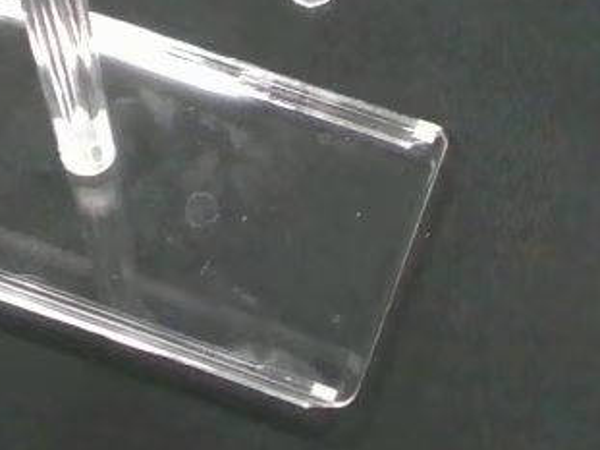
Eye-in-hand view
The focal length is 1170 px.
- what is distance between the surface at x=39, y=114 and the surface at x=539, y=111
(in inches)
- 6 inches.
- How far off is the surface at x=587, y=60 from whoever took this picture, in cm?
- 39 centimetres.
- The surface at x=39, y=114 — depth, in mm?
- 365 millimetres.
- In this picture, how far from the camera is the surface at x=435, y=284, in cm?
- 35 centimetres.
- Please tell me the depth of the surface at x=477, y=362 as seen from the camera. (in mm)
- 335 millimetres.
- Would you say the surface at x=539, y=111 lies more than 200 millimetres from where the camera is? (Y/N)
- Y.
